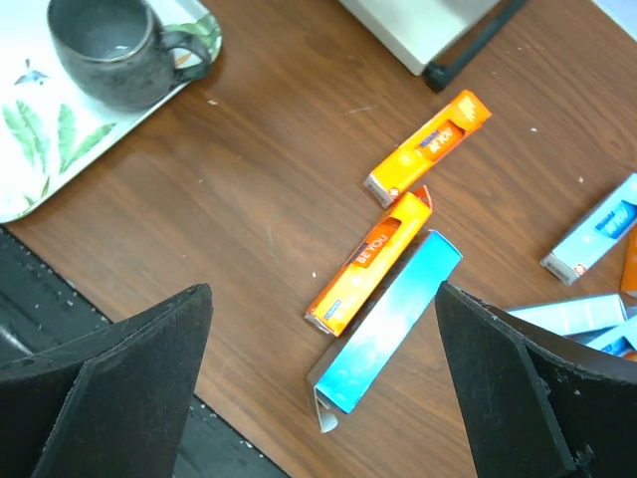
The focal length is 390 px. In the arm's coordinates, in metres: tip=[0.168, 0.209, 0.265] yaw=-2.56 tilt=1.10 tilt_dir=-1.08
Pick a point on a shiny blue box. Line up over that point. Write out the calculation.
Shiny blue box: at (343, 373)
Spot straight below the gripper: (283, 315)
Gap right in the picture: about 0.051 m
Gap up in the picture: about -0.052 m
Picture right, in the arm's axes = (cos(yaw), sin(yaw)) = (cos(-2.56), sin(-2.56)) = (-0.836, -0.549)
Picture up, in the arm's axes = (-sin(yaw), cos(yaw)) = (0.549, -0.836)
Move = gap right * picture right + gap up * picture up = 0.051 * (-0.836, -0.549) + (-0.052) * (0.549, -0.836) = (-0.071, 0.015) m
Goal = tip + move = (0.168, 0.209) + (-0.071, 0.015) = (0.097, 0.224) m
Length of the move = sqrt((-0.071)^2 + 0.015^2) = 0.073 m
Already lined up (within 0.02 m)? 0.073 >= 0.02, so no
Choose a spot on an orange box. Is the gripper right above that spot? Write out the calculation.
Orange box: at (461, 119)
Spot straight below the gripper: (283, 315)
Gap right in the picture: about 0.189 m
Gap up in the picture: about 0.213 m
Picture right, in the arm's axes = (cos(yaw), sin(yaw)) = (cos(-2.56), sin(-2.56)) = (-0.836, -0.549)
Picture up, in the arm's axes = (-sin(yaw), cos(yaw)) = (0.549, -0.836)
Move = gap right * picture right + gap up * picture up = 0.189 * (-0.836, -0.549) + 0.213 * (0.549, -0.836) = (-0.041, -0.282) m
Goal = tip + move = (0.168, 0.209) + (-0.041, -0.282) = (0.127, -0.073) m
Length of the move = sqrt((-0.041)^2 + (-0.282)^2) = 0.285 m
Lined up (within 0.02 m)? 0.285 >= 0.02, so no
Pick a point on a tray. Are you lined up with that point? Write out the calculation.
Tray: at (56, 129)
Spot straight below the gripper: (283, 315)
Gap right in the picture: about -0.228 m
Gap up in the picture: about 0.177 m
Picture right, in the arm's axes = (cos(yaw), sin(yaw)) = (cos(-2.56), sin(-2.56)) = (-0.836, -0.549)
Picture up, in the arm's axes = (-sin(yaw), cos(yaw)) = (0.549, -0.836)
Move = gap right * picture right + gap up * picture up = -0.228 * (-0.836, -0.549) + 0.177 * (0.549, -0.836) = (0.288, -0.023) m
Goal = tip + move = (0.168, 0.209) + (0.288, -0.023) = (0.456, 0.186) m
Length of the move = sqrt(0.288^2 + (-0.023)^2) = 0.289 m
Lined up (within 0.02 m)? 0.289 >= 0.02, so no
